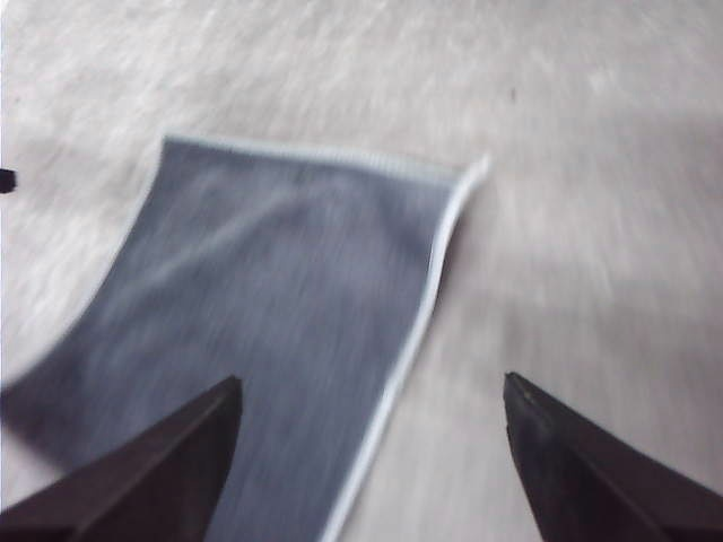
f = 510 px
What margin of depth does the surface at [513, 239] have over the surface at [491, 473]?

2.9 cm

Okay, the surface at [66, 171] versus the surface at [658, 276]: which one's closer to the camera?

the surface at [658, 276]

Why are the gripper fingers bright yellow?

They aren't, they're dark, close to black.

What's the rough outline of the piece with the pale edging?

Roughly rectangular

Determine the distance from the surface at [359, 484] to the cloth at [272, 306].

10.6 cm

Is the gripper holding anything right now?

No, the jaws are open with nothing gripped between them.

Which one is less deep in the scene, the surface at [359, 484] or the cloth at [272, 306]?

the surface at [359, 484]

